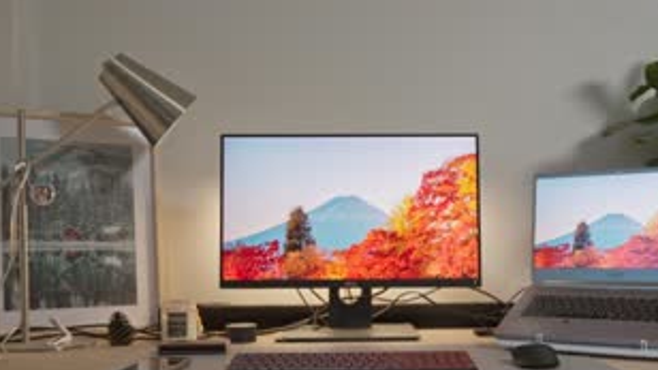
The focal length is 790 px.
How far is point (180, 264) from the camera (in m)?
1.867
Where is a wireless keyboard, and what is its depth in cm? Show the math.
Position in the image: (351, 362)
Opposite edges: (227, 366), (475, 364)
Size in the image = √((475 - 227)² + (366 - 364)²) = 248 px
Actual size ≈ 41.2 cm
Depth = focal length × actual size / size in the image = 790 × 41.2 / 248 = 131.2 cm
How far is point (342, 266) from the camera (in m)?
1.668
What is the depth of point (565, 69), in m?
1.889
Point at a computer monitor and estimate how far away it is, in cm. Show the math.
Position in the image: (349, 214)
Opposite edges: (223, 217), (479, 214)
Size in the image = √((479 - 223)² + (217 - 214)²) = 256 px
Actual size ≈ 53.7 cm
Depth = focal length × actual size / size in the image = 790 × 53.7 / 256 = 165.7 cm
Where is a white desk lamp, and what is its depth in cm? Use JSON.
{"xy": [131, 99], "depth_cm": 152.0}
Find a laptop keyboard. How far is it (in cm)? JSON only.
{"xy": [609, 309], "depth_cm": 151.5}
